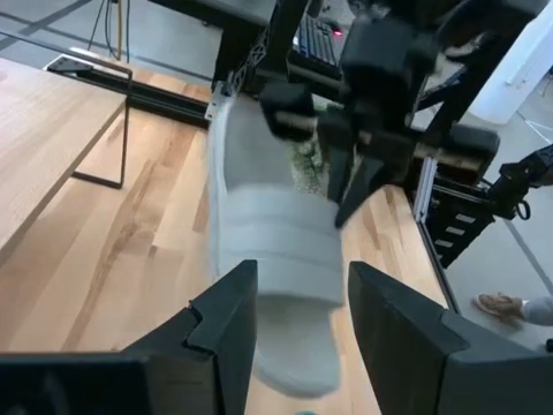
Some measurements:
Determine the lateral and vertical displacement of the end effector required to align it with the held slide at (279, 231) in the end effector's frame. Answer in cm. left: 0.5 cm and down: 4.5 cm
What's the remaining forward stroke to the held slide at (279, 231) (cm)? roughly 13.8 cm
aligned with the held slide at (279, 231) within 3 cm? no
